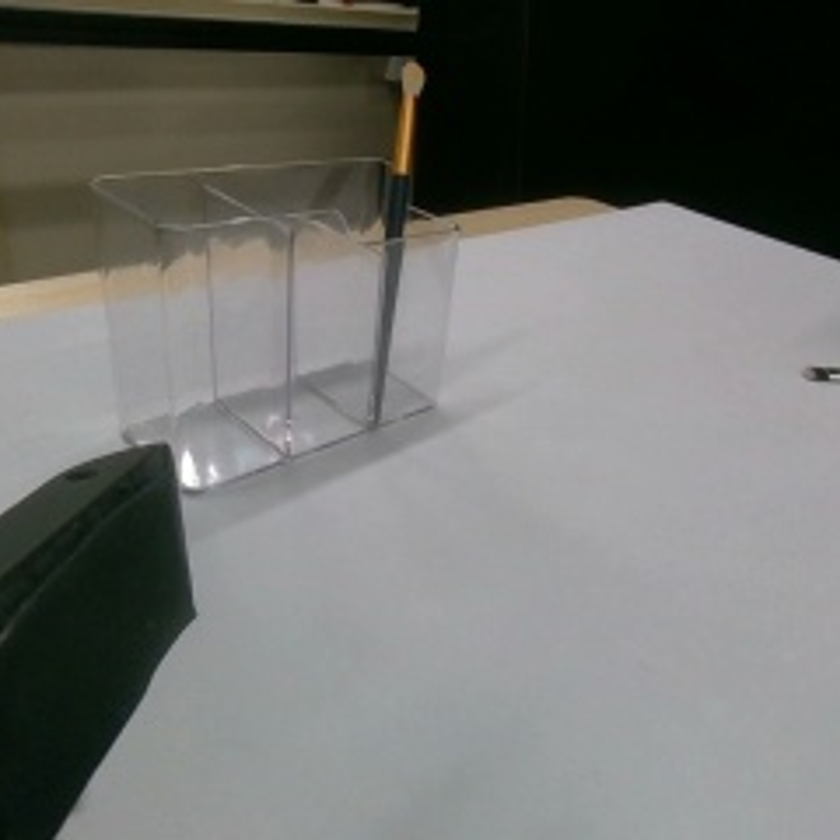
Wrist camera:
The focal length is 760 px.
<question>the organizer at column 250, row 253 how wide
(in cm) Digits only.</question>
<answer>13.3</answer>
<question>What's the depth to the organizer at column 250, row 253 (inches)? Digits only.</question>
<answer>9.9</answer>
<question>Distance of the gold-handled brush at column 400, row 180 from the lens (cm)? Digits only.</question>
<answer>33.0</answer>
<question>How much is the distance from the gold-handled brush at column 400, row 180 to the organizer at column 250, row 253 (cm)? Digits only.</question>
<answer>10.2</answer>
